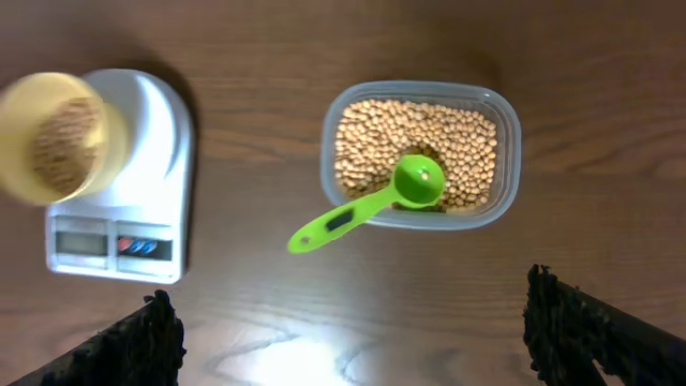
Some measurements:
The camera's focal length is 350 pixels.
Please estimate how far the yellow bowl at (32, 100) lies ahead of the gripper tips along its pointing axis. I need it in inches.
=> 9.9 in
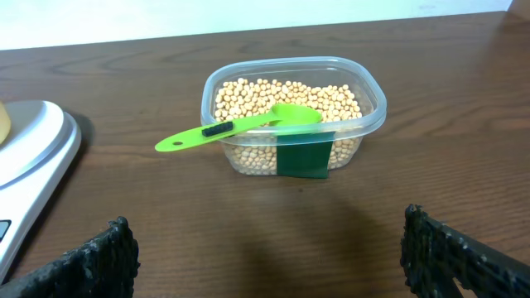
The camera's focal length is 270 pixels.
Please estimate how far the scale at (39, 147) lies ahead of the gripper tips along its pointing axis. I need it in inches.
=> 6.4 in
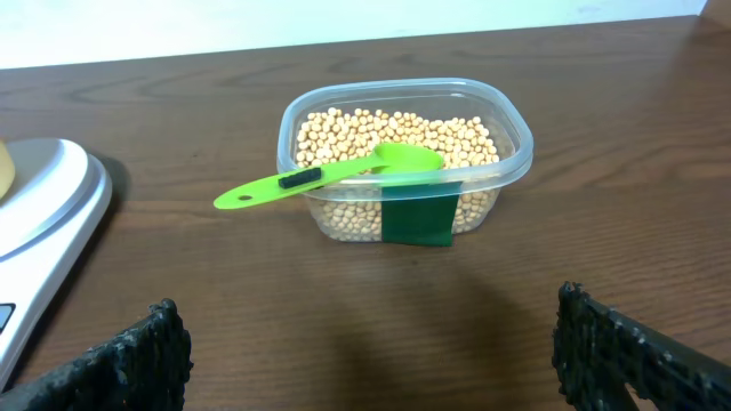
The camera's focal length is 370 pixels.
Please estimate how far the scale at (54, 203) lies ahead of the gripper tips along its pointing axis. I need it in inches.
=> 6.4 in
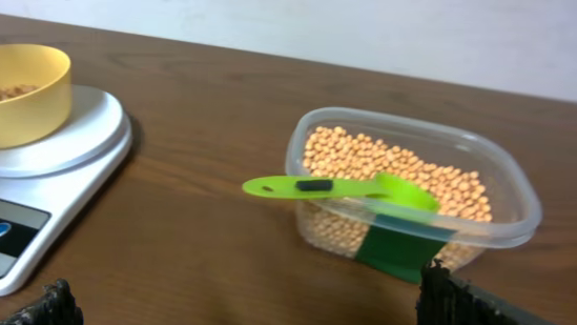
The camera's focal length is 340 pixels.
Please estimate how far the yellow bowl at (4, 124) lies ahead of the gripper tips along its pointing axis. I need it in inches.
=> 6.9 in
